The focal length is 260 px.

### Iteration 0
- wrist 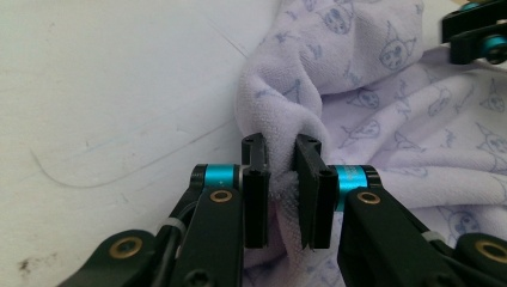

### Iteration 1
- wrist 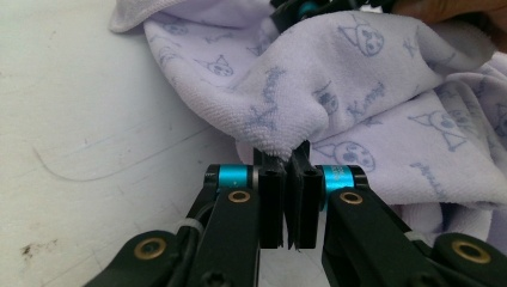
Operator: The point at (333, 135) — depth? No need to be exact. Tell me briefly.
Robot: Estimated at 13 cm.
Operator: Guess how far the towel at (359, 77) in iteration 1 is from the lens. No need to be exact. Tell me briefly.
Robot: Roughly 12 cm.
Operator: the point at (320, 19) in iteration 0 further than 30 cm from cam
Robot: Nope
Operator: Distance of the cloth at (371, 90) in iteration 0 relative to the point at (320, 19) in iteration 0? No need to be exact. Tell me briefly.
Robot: 7 cm or so.
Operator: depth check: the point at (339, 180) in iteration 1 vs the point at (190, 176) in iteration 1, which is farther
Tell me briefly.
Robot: Farther: the point at (190, 176) in iteration 1
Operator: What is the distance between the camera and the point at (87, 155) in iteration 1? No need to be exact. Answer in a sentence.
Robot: The point at (87, 155) in iteration 1 sits about 14 cm away.
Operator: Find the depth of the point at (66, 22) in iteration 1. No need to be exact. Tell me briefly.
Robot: 21 cm.
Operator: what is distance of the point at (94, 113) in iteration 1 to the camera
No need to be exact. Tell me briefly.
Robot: Depth: 16 cm.
